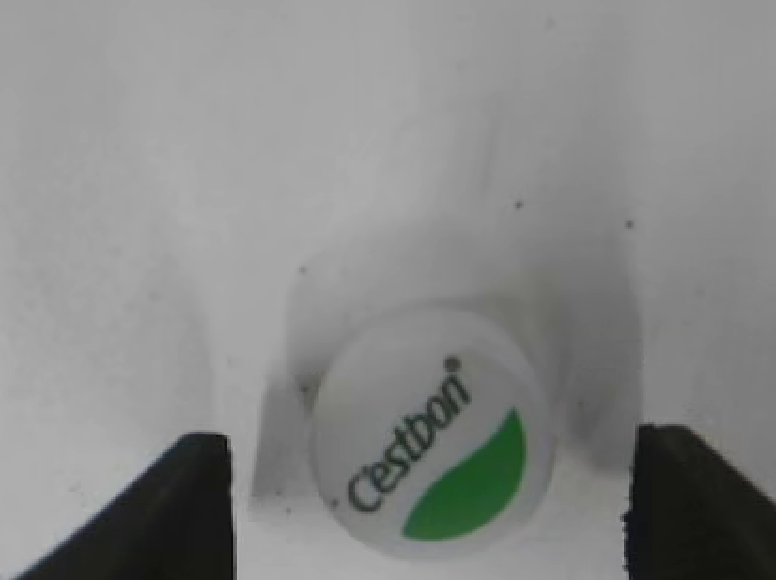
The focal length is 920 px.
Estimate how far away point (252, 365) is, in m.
0.12
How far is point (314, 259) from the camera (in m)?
0.12
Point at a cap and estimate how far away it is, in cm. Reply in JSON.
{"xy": [431, 447], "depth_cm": 10.7}
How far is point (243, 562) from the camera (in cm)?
12.6
